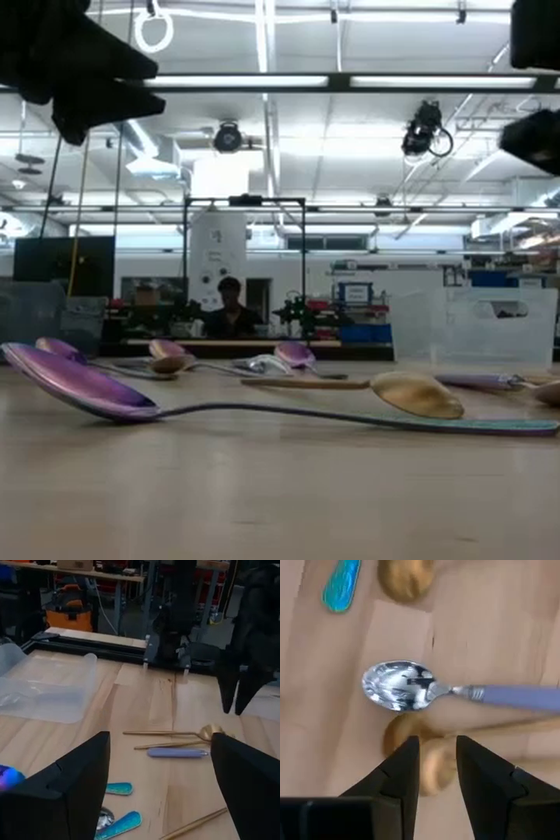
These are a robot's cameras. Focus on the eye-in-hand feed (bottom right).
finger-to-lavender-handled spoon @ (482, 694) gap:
7.9 centimeters
